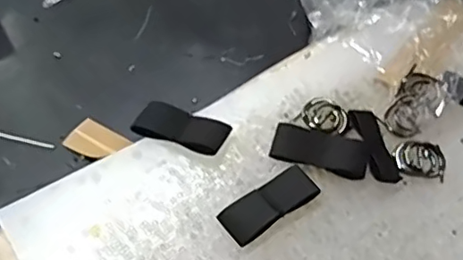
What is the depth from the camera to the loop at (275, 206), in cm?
34.3
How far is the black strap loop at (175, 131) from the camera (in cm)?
36.3
